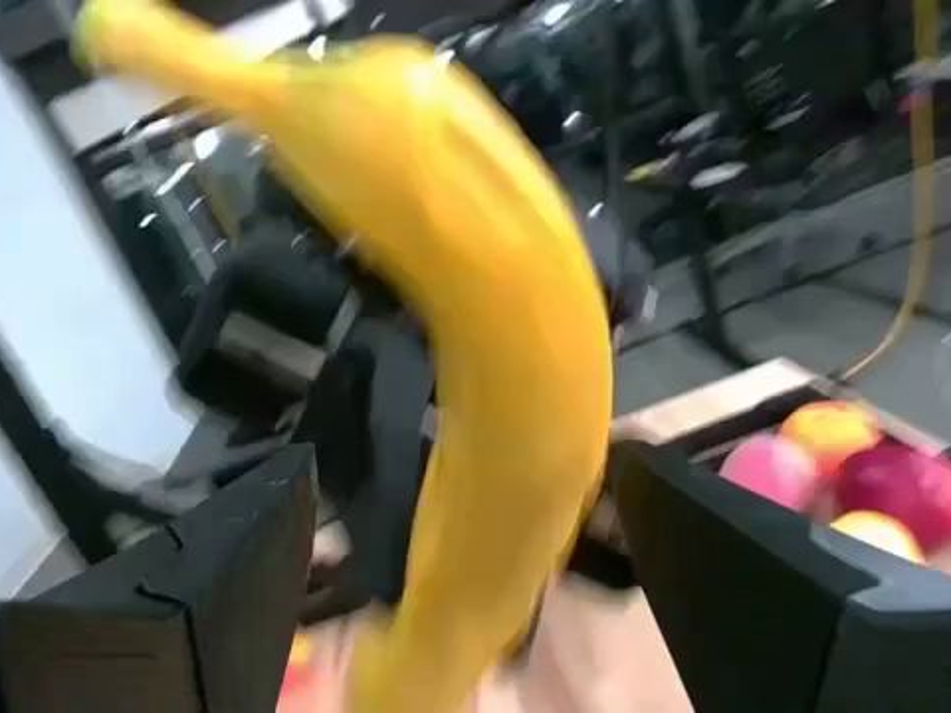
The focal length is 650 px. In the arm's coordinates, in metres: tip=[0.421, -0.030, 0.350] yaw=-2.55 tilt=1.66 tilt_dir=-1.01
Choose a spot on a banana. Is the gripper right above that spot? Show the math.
Banana: pixel (462, 337)
Going straight down, the gripper lands at: (477, 464)
Offset right in the image: about 0.005 m (measured parallel to the ground, though from here the point appears left of the landing spot)
Offset up in the image: about -0.001 m
Image right, in the arm's axes = (cos(yaw), sin(yaw)) = (cos(-2.55), sin(-2.55)) = (-0.830, -0.558)
Image up, in the arm's axes = (-sin(yaw), cos(yaw)) = (0.558, -0.830)
Move = offset right * image right + offset up * image up = 0.005 * (-0.830, -0.558) + (-0.001) * (0.558, -0.830) = (-0.005, -0.002) m
Target = tip + move = (0.421, -0.030) + (-0.005, -0.002) = (0.416, -0.032) m
Length of the move = sqrt((-0.005)^2 + (-0.002)^2) = 0.005 m
Lined up (within 0.02 m)? 0.005 < 0.02, so yes
